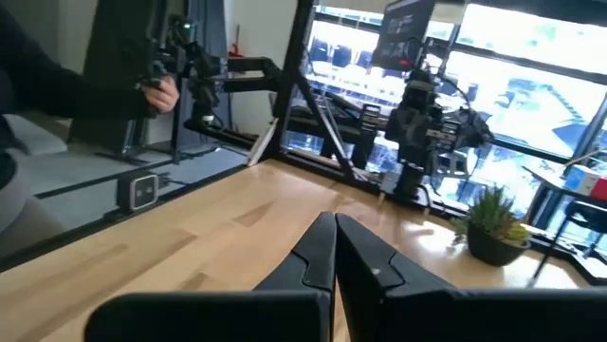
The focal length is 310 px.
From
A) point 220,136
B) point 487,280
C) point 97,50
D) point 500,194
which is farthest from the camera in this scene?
point 97,50

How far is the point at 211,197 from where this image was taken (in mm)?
534

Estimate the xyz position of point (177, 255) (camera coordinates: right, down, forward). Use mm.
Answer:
(-161, 101, 373)

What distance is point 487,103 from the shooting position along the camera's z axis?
349.4 cm

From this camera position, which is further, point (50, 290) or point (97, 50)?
point (97, 50)

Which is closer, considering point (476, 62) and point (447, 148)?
point (447, 148)

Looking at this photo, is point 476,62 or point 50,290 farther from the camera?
point 476,62

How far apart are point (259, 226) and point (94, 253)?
8.55 inches

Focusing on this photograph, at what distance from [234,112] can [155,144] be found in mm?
1038

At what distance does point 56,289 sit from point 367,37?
3678 millimetres

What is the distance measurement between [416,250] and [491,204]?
15.9 centimetres

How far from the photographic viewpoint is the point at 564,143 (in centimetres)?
334.8

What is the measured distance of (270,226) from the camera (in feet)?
1.622

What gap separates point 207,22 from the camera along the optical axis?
294.3cm

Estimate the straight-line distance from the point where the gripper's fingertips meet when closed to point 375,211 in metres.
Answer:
0.567

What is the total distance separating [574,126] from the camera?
329.9 cm

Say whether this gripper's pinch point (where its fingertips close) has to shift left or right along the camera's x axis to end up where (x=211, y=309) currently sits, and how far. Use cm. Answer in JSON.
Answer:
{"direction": "left", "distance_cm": 2.2}

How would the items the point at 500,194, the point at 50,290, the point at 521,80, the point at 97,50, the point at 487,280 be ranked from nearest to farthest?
the point at 50,290 < the point at 487,280 < the point at 500,194 < the point at 97,50 < the point at 521,80

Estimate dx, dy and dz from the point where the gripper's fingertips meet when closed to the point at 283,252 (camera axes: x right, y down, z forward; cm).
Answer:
(-4.9, 9.5, 32.6)

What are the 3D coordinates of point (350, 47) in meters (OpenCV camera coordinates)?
(0.464, -1.420, 3.520)

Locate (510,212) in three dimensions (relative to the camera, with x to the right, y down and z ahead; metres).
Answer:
(0.356, 0.072, 0.541)

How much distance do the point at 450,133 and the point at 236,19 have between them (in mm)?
3567

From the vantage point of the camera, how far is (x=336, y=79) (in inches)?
142.70

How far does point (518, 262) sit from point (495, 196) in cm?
15.8

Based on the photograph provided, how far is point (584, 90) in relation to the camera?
10.578 feet

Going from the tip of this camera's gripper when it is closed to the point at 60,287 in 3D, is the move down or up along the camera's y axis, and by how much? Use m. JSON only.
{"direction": "down", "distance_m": 0.092}

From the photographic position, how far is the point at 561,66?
3.240 m
